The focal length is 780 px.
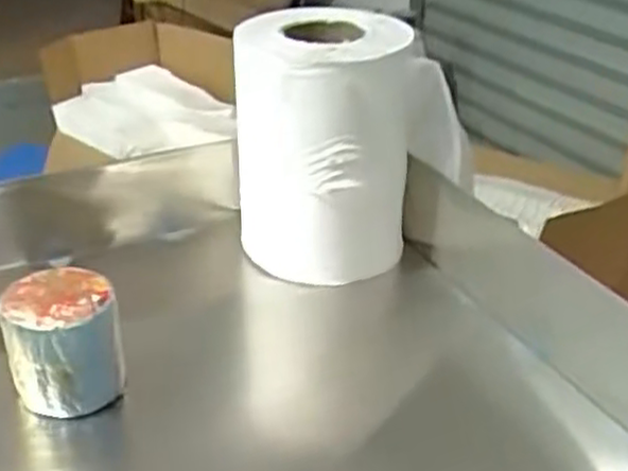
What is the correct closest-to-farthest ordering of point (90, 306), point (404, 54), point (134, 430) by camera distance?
point (90, 306) → point (404, 54) → point (134, 430)

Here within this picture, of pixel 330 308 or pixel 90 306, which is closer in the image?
pixel 90 306

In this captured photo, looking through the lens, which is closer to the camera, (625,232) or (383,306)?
(383,306)

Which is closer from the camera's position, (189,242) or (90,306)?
(90,306)

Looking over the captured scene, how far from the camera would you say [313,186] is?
28.23 inches

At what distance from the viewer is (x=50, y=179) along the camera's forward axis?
83.0 cm

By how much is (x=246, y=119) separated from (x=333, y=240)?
149 mm

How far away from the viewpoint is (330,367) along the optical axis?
0.873 metres

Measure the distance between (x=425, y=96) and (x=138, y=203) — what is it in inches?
13.07

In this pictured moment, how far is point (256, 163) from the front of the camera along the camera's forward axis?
2.582ft

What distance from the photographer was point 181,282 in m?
0.881

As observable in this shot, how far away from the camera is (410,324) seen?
81.8cm

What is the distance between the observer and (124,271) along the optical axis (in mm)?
858

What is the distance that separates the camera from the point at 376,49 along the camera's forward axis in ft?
2.295

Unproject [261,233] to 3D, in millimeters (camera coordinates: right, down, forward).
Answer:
(-55, -2, 812)

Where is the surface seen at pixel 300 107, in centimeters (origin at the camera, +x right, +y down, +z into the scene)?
(-1.2, -11.1, 67.9)

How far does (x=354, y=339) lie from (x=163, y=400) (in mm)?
272

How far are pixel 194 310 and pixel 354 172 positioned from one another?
0.295 m

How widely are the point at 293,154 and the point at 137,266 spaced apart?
0.833 ft

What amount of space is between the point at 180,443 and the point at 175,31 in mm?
1593

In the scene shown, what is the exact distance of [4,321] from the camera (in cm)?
57.0

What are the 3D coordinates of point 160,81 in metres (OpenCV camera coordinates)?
(-0.434, -0.437, 2.204)

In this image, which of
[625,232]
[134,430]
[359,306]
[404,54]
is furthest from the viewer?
[625,232]
